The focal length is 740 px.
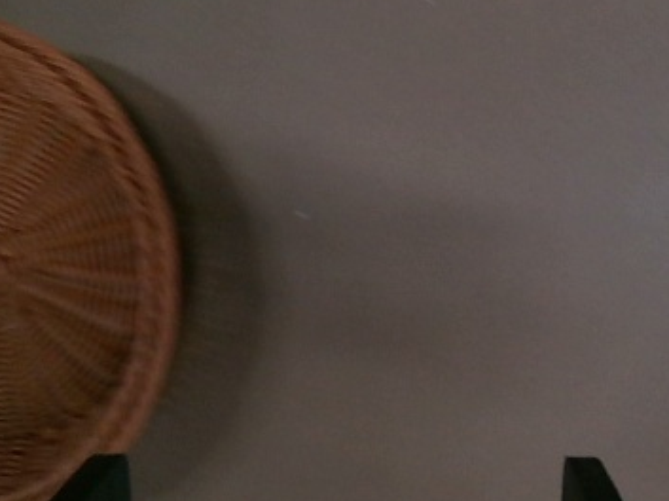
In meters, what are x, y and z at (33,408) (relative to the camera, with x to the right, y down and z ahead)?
(-0.185, 0.098, 0.477)

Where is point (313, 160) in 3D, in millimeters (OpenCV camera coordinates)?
(-11, -52, 429)

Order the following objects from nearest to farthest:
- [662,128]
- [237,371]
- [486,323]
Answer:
[662,128]
[486,323]
[237,371]

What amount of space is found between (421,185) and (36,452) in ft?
0.924

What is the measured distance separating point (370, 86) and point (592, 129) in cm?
12.6

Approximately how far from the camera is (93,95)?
39.8 centimetres

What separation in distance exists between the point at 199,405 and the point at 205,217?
11.5cm

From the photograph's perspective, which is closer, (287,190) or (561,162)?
(561,162)

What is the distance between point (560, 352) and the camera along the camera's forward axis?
0.402 meters

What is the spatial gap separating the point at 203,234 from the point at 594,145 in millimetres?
233

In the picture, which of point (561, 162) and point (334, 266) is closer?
point (561, 162)

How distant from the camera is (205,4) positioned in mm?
438

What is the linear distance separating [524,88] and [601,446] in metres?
0.204

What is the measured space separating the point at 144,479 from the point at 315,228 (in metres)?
0.195

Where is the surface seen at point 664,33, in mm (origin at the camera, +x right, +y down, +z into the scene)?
(175, -115, 370)

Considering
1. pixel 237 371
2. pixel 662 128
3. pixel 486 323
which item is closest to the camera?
pixel 662 128

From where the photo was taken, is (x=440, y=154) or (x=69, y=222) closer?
(x=440, y=154)

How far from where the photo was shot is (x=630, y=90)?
0.378 meters

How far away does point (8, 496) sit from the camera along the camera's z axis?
1.441 ft

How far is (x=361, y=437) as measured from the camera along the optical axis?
438mm

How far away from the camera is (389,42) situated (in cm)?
41.1

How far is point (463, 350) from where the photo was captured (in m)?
0.416

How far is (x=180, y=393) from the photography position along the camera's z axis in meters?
0.466
